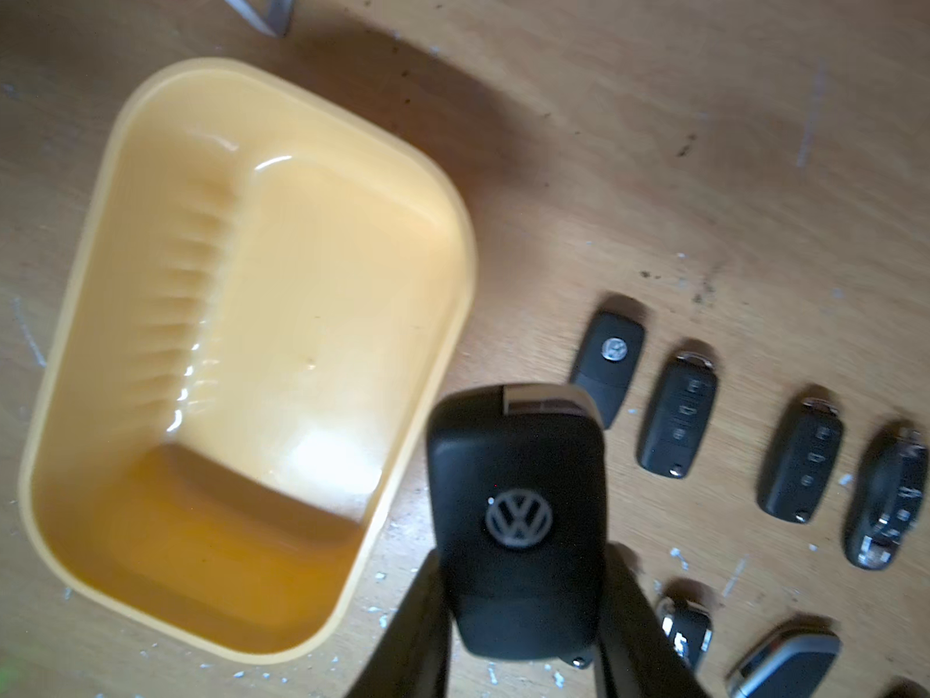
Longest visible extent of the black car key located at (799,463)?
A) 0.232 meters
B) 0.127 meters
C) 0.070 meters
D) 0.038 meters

C) 0.070 meters

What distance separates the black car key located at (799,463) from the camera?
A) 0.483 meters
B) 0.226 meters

B) 0.226 meters

